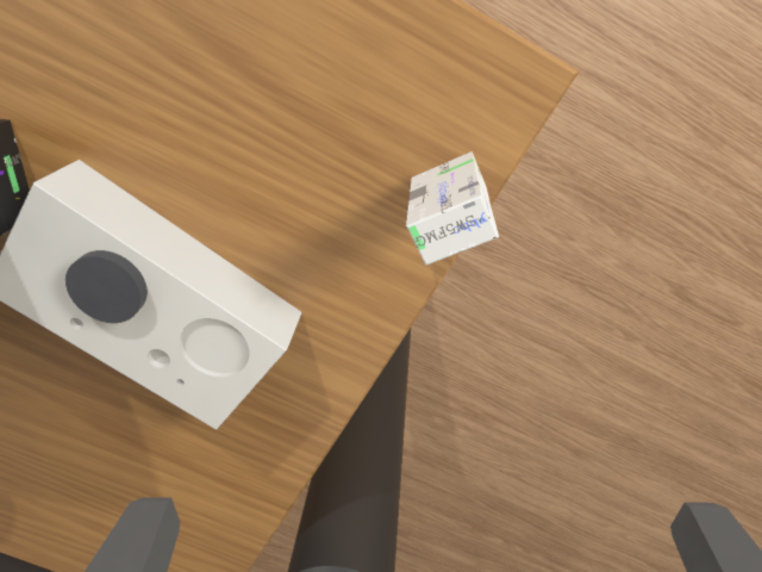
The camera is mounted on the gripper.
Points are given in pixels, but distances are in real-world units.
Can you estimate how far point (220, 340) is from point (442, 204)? About 15.1 cm
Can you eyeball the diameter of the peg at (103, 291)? About 4.0 cm
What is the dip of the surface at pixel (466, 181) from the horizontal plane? About 90 deg
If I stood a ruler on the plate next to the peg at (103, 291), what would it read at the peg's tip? About 0.8 cm
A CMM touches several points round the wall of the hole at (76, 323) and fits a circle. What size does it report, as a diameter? About 0.8 cm
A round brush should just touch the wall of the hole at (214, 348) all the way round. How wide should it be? About 4.0 cm
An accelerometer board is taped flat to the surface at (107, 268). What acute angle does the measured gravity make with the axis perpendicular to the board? About 0 deg
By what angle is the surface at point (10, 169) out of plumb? About 0 deg
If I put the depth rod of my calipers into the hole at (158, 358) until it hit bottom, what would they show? About 0.4 cm
